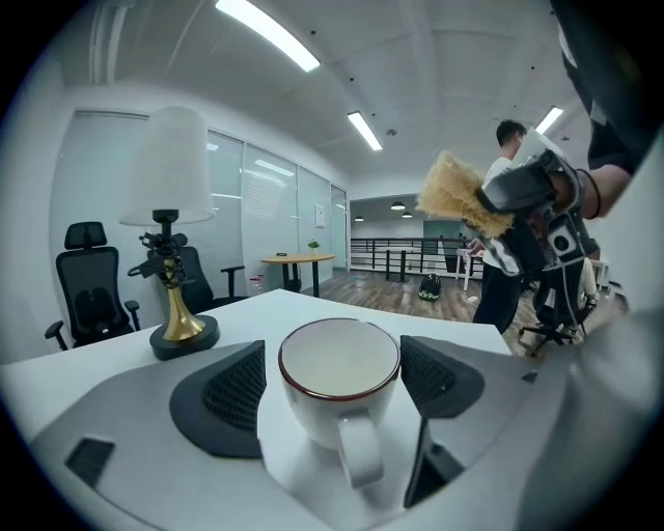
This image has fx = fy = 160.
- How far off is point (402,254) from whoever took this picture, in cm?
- The depth is 335 centimetres.
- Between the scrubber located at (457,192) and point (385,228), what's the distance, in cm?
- 587 centimetres
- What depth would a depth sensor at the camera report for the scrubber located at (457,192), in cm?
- 10 centimetres.
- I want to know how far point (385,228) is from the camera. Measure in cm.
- Somewhere near 555 centimetres.
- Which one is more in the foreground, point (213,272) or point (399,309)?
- Point (213,272) is nearer.
